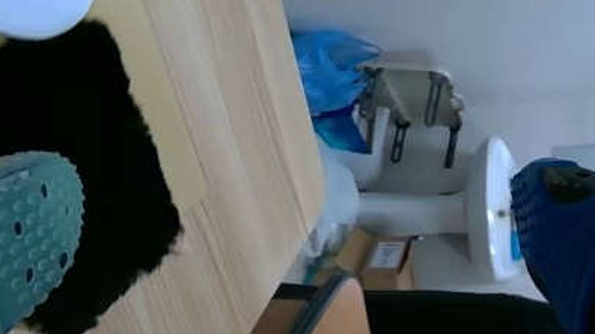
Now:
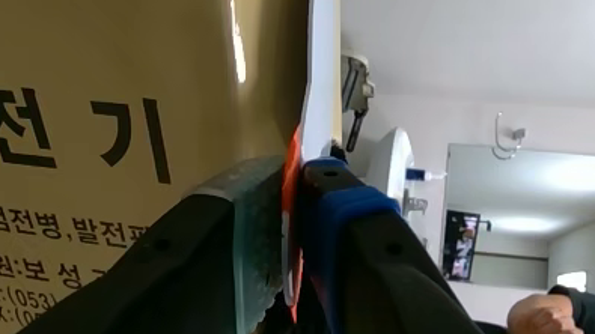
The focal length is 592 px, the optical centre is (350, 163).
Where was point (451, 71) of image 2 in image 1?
[541, 72]
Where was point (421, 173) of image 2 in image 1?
hidden
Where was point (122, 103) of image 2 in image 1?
out of view
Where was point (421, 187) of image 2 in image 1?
hidden
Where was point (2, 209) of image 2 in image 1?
out of view
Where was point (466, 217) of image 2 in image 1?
hidden
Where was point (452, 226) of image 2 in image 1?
hidden
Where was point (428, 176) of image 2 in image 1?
hidden
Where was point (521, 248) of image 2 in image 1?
out of view
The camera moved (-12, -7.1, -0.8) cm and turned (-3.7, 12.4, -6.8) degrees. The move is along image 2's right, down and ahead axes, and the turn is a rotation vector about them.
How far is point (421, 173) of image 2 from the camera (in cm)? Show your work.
Match in image 1: hidden, so can't triangulate
Depth ≈ 253.3 cm
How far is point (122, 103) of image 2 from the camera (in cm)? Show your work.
Match in image 1: out of view, so can't triangulate
Depth ≈ 12.3 cm
